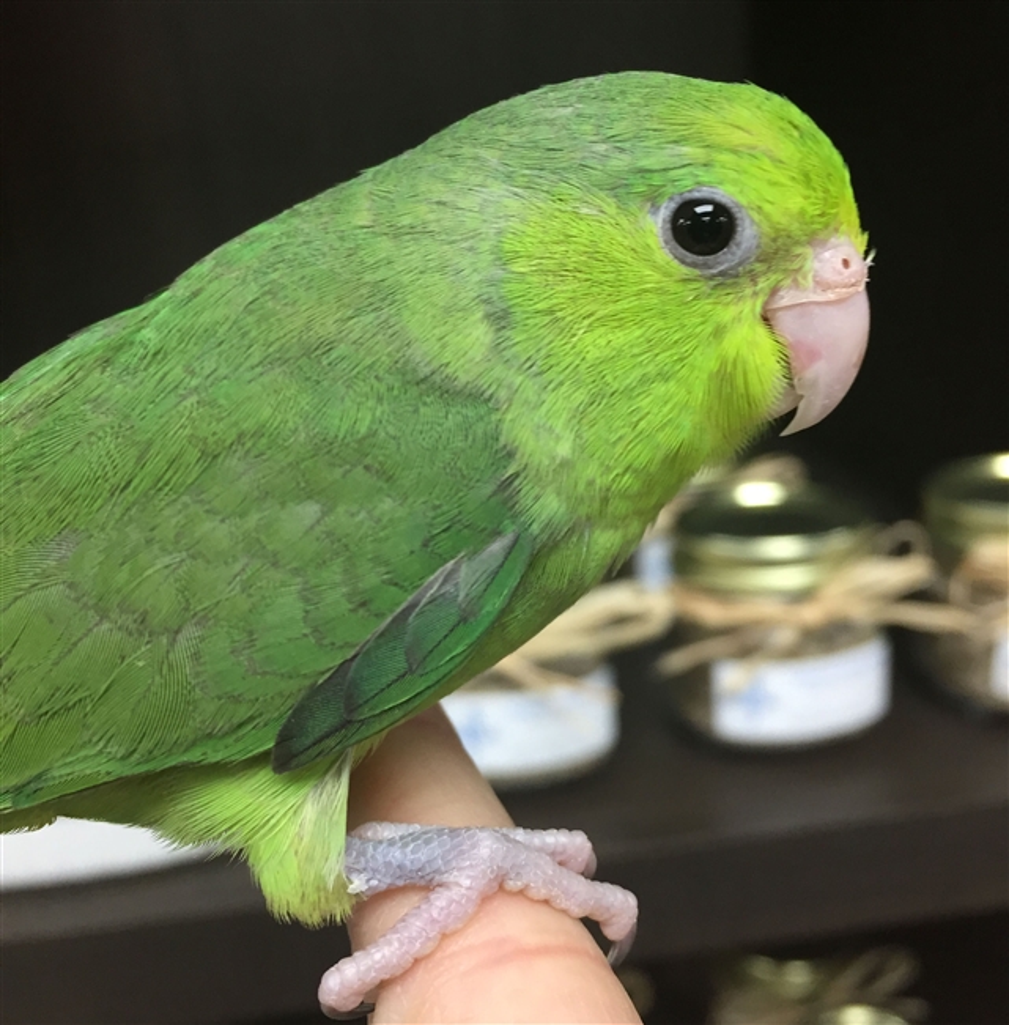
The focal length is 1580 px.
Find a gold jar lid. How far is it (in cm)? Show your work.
Location: (768, 537)
Opposite edges: (676, 547), (871, 528)
Apparent size = sqrt((871 - 676)^2 + (547 - 528)^2) = 196 px
True size: about 5.2 cm
Distance from the camera = focal length * true size / apparent size = 1580 * 5.2 / 196 = 41.9 cm
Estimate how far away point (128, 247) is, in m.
0.450
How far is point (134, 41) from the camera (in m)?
0.429
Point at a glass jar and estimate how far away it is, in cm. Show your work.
Location: (770, 622)
Opposite edges: (754, 481), (792, 745)
Apparent size = sqrt((792 - 754)^2 + (745 - 481)^2) = 267 px
True size: about 7.0 cm
Distance from the camera = focal length * true size / apparent size = 1580 * 7.0 / 267 = 41.4 cm
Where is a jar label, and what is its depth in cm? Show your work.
Location: (802, 696)
Opposite edges: (712, 710), (888, 680)
Apparent size = sqrt((888 - 712)^2 + (710 - 680)^2) = 179 px
True size: about 4.6 cm
Distance from the camera = focal length * true size / apparent size = 1580 * 4.6 / 179 = 40.6 cm
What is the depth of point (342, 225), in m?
0.298
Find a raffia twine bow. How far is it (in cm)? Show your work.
Location: (844, 603)
Opposite edges: (658, 663), (992, 578)
Apparent size = sqrt((992 - 658)^2 + (663 - 578)^2) = 345 px
True size: about 9.1 cm
Distance from the camera = focal length * true size / apparent size = 1580 * 9.1 / 345 = 41.7 cm
